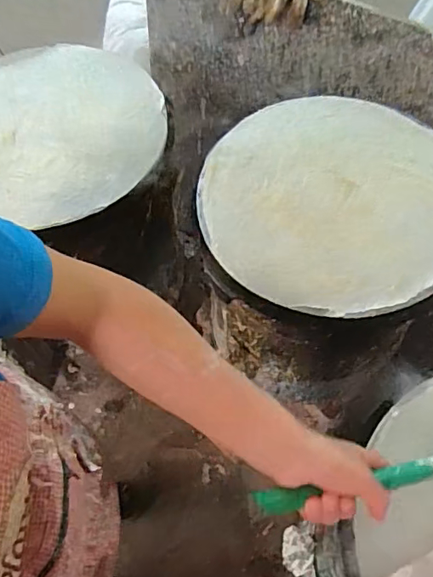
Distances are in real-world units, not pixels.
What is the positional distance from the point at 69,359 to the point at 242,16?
102.5 cm

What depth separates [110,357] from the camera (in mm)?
418

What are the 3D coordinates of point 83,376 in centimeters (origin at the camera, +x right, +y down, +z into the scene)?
(-39.3, 26.0, 148.8)

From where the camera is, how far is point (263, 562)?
123.9cm

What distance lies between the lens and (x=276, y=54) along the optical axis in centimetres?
105.6

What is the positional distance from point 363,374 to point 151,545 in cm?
72.6

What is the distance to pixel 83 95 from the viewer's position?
2.746 ft

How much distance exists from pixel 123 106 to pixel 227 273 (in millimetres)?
344

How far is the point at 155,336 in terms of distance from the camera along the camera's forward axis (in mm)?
422

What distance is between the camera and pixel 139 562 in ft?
4.072

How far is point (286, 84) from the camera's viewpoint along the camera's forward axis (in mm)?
1078

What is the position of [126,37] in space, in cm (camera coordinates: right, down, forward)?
(-24.3, -66.9, 138.7)

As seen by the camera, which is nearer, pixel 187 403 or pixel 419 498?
pixel 187 403

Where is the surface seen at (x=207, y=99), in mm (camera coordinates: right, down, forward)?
(-24, -449, 1241)

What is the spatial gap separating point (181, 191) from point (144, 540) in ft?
3.099

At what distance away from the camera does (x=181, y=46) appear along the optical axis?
3.852 ft

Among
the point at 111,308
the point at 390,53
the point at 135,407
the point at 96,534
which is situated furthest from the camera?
the point at 135,407

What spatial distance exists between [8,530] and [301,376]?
62.0 cm

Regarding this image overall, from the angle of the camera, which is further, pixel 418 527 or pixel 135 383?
pixel 418 527

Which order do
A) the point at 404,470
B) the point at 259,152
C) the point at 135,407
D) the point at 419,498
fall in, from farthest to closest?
the point at 135,407, the point at 259,152, the point at 419,498, the point at 404,470

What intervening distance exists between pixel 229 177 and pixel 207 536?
952 mm

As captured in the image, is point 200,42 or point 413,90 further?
point 200,42

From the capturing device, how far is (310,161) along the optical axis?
0.760 meters
